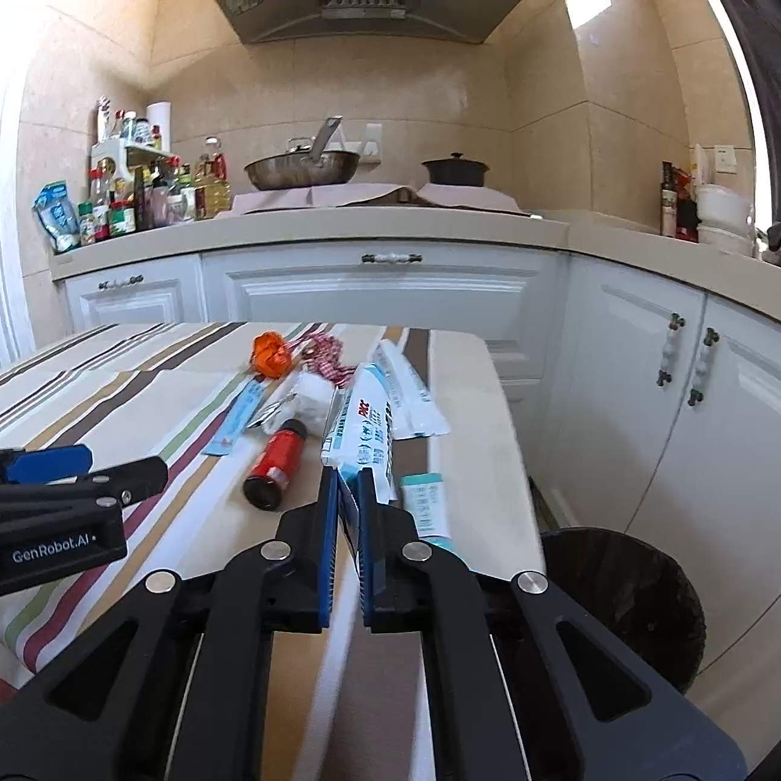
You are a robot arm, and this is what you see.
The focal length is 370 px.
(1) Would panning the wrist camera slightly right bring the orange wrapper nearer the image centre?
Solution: no
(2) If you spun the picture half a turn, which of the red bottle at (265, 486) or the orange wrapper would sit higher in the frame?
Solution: the red bottle
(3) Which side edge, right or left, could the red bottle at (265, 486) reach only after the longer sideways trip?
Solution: right
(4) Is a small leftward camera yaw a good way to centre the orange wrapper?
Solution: yes
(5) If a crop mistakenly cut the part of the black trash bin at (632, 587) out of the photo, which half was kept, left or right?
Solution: left
